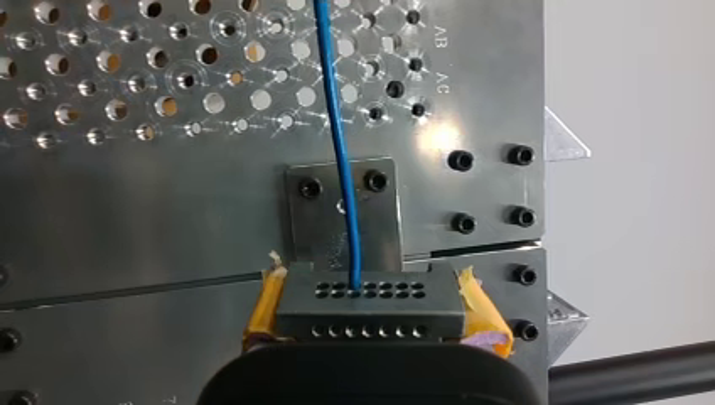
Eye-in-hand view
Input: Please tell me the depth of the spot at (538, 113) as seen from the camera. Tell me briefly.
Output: From the lens, the spot at (538, 113) is about 24.2 cm away.
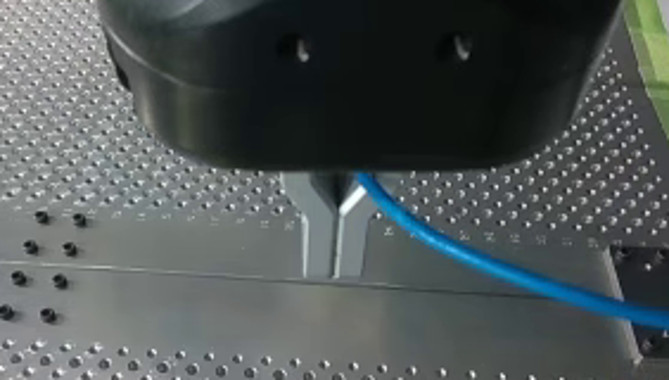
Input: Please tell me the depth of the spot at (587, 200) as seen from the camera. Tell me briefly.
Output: From the lens, the spot at (587, 200) is about 61.9 cm away.
